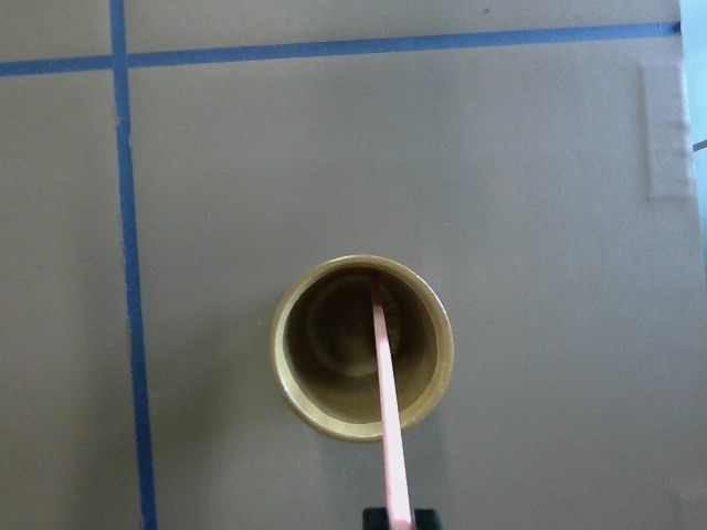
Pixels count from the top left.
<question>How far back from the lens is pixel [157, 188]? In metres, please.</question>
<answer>0.354 metres.</answer>
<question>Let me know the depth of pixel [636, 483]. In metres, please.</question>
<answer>0.360 metres.</answer>
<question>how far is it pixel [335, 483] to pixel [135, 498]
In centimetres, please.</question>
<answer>13.7 centimetres.</answer>
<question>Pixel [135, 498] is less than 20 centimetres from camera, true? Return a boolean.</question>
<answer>False</answer>
